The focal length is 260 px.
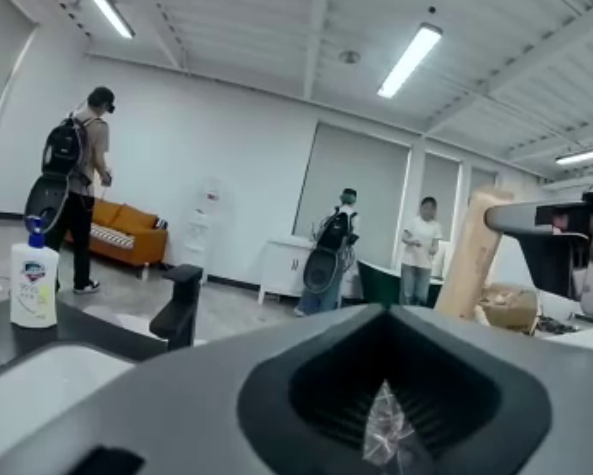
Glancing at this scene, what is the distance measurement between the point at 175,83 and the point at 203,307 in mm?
3097

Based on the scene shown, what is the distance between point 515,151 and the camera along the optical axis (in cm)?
316.2

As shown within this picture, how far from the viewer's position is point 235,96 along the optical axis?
3.524 meters

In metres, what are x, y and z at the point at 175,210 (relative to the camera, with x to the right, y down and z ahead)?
(-1.647, -0.326, 3.603)

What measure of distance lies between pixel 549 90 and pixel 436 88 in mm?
1354

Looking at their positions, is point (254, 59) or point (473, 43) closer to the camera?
point (473, 43)

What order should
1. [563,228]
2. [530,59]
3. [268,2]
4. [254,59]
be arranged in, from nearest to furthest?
[563,228]
[530,59]
[268,2]
[254,59]

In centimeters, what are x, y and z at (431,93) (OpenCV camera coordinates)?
(158.1, -177.7, 255.7)

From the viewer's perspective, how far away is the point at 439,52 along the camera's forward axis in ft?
5.956

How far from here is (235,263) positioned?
3.667 m

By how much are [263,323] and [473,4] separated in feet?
11.006

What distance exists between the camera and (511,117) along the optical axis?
238.1 cm

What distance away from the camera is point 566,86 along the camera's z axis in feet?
4.575

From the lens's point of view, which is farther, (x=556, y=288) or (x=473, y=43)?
(x=473, y=43)

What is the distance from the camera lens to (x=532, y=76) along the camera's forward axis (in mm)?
1535

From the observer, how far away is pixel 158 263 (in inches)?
144.08

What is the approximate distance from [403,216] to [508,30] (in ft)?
9.515

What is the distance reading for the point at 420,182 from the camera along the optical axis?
3693mm

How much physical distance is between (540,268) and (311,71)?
3115 millimetres

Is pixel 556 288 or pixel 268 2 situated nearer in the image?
pixel 556 288

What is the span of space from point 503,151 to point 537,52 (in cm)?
267.2

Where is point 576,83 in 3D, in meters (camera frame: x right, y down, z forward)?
(2.717, -1.490, 1.274)

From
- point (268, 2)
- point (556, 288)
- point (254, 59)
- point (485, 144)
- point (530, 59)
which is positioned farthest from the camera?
point (485, 144)
